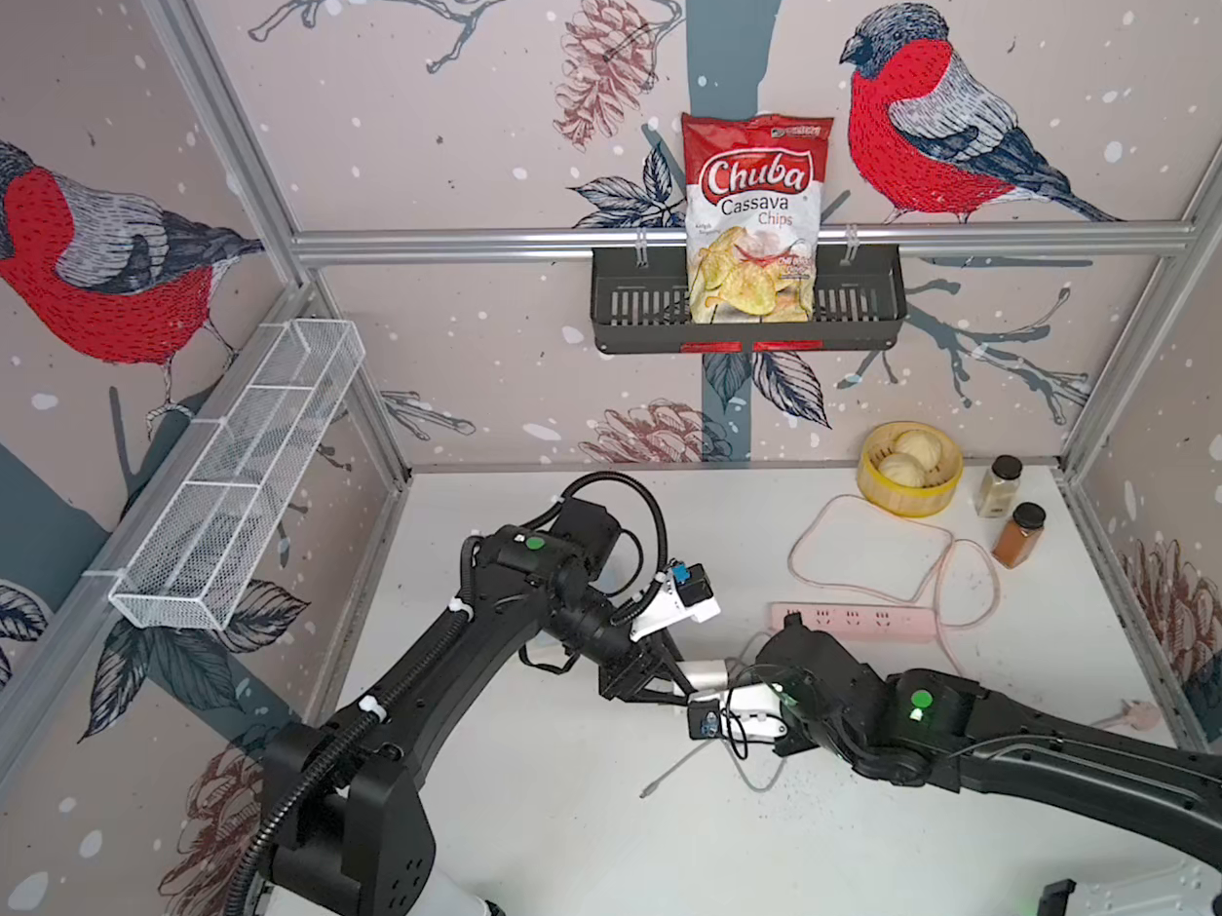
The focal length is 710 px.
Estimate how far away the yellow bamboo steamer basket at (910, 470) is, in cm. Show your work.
Edge pixels: (857, 470), (962, 470)
Real span ≈ 17.9 cm
Apparent span = 962 - 857 = 105 px
Depth = focal length · real span / apparent span = 710 · 17.9 / 105 = 121.0 cm
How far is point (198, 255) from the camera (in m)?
0.81
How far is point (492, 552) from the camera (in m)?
0.59
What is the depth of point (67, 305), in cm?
64.5
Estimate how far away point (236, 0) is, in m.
0.75
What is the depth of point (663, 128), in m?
0.87
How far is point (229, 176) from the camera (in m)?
0.85
